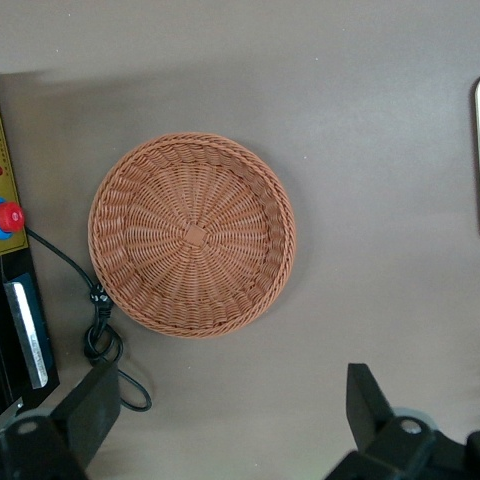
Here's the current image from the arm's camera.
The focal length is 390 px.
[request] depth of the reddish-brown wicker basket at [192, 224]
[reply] About 22.8in
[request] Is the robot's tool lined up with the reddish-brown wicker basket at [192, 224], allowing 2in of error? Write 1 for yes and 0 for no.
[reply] 0
